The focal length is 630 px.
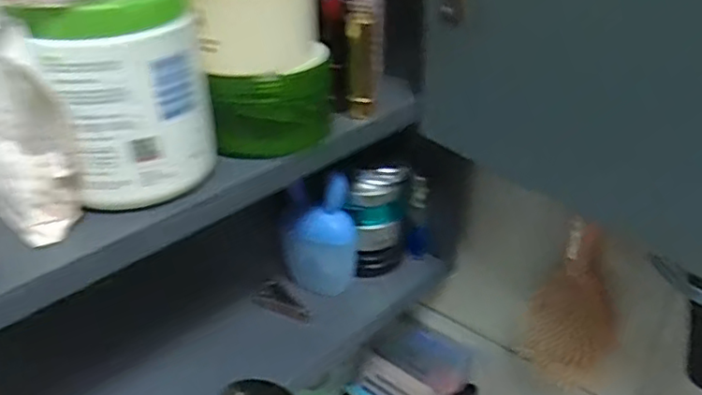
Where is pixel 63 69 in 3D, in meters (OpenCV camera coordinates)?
(-0.134, -0.059, 0.302)

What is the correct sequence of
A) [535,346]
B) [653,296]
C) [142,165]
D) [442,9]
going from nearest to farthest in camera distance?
[142,165], [442,9], [653,296], [535,346]

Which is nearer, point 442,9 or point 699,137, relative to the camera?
point 699,137

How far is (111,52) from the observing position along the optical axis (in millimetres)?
305

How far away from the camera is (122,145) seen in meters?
0.325

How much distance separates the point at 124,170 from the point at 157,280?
1.259ft

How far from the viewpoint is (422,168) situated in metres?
0.623

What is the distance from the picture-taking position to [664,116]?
0.373m

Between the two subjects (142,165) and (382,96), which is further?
(382,96)

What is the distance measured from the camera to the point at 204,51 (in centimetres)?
36.3

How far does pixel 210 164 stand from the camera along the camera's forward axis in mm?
377

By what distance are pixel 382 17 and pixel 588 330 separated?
0.312 meters

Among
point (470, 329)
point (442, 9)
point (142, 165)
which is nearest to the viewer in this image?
point (142, 165)

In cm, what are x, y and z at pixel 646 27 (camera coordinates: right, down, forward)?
(17.1, -9.8, 36.5)

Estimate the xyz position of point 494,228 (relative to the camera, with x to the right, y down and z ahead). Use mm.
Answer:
(133, 29, 583)

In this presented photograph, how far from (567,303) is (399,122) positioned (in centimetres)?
21.4

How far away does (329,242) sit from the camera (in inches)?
19.70

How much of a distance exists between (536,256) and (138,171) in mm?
356

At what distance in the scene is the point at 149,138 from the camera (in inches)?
13.02

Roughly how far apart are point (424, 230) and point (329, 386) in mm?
247

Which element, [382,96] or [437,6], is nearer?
[437,6]

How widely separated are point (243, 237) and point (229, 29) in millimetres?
351

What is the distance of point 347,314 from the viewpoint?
0.605m
